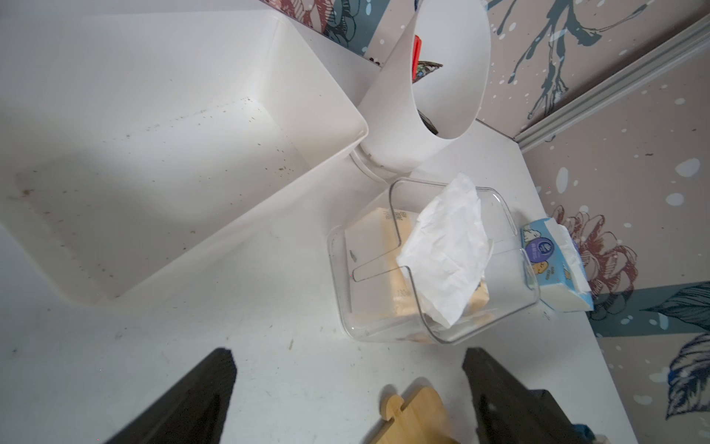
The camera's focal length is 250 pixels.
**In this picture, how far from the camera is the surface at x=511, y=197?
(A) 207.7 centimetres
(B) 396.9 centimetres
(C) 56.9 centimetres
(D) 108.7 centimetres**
C

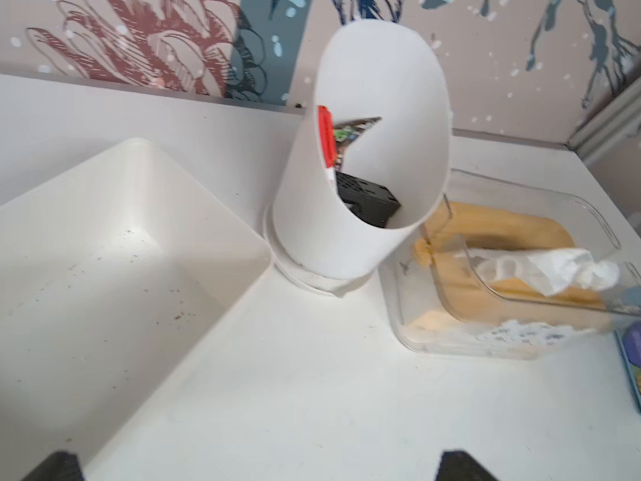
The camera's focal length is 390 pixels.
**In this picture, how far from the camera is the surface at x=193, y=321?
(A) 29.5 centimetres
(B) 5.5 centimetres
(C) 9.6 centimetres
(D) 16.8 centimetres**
A

